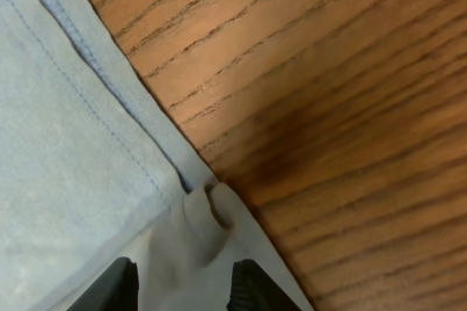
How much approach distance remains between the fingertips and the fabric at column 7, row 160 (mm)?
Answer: Still 55 mm.
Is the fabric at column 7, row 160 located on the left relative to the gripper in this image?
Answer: yep
